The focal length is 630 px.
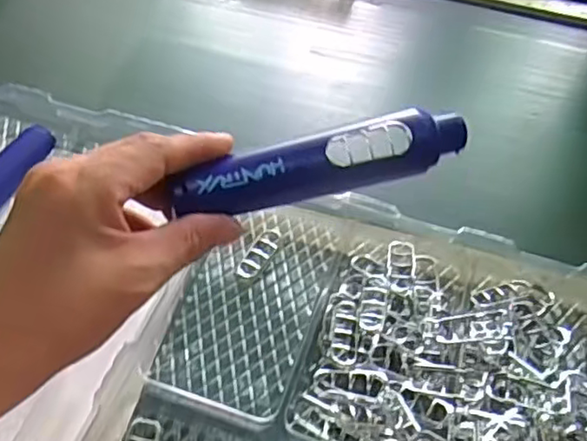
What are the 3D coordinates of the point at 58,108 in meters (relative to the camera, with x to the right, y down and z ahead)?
(-0.221, -0.106, 0.589)

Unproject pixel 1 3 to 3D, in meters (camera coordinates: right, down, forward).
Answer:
(-0.345, -0.257, 0.739)

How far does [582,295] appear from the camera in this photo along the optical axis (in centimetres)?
51.6

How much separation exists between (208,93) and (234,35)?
0.088 m

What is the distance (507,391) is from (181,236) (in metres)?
0.267

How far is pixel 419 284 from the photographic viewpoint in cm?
49.9

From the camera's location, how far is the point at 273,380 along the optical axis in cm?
44.6

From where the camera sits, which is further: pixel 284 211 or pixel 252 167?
pixel 284 211

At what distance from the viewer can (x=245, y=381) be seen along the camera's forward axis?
1.458ft

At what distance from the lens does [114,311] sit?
28.4 cm

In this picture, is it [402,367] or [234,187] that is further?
[402,367]

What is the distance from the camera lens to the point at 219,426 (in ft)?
1.377

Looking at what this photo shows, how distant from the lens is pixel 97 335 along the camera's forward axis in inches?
11.22

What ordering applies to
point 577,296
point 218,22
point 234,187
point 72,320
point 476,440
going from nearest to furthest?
point 72,320, point 234,187, point 476,440, point 577,296, point 218,22

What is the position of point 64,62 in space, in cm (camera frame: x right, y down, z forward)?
(-24.4, -16.8, 66.9)

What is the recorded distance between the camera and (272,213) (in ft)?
1.779

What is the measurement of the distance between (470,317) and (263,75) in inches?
14.59

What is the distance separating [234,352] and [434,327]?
0.490 feet

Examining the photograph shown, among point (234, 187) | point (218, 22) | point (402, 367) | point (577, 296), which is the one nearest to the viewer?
point (234, 187)

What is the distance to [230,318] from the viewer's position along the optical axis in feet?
1.566

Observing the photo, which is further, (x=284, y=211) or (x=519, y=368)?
(x=284, y=211)

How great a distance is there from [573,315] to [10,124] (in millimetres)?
524

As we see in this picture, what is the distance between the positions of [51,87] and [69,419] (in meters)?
0.360
